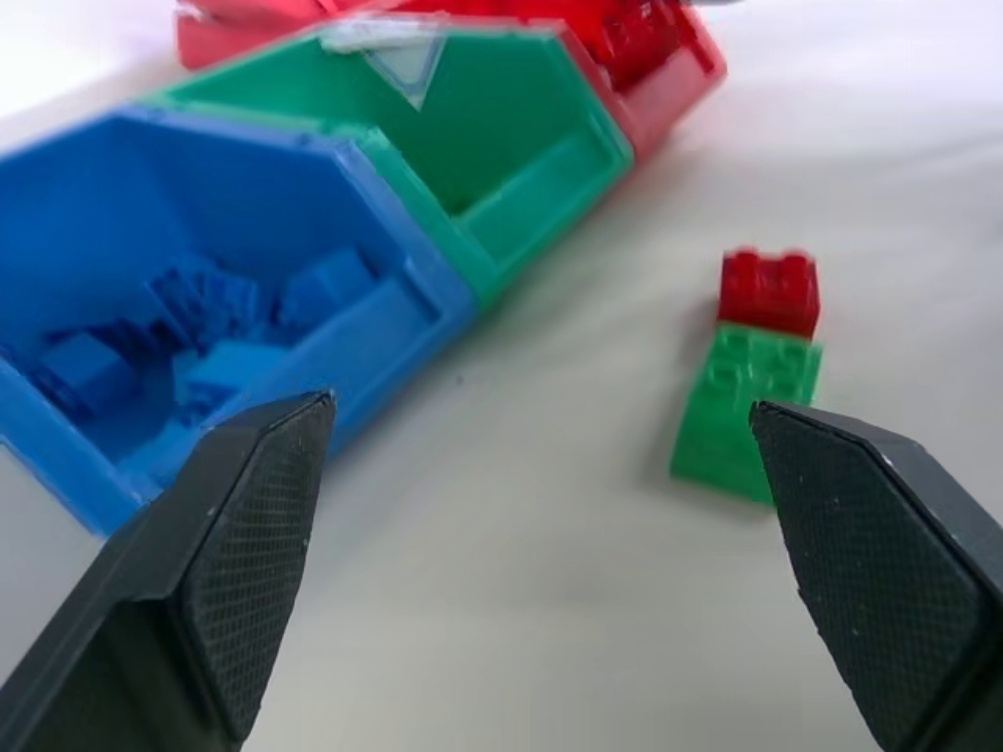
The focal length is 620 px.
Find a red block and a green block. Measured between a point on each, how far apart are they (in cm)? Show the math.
Red block: pixel (768, 290), depth ≈ 21.5 cm
Green block: pixel (754, 364), depth ≈ 18.5 cm
Offset across the image ≈ 3.1 cm
Depth offset = 21.5 - 18.5 = 3.0 cm
Straight-line distance = √(offset across the image² + depth offset²) = √(3.1² + 3.0²) = 4.3 cm
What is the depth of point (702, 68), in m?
0.328
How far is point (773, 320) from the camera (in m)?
0.211
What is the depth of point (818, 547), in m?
0.082
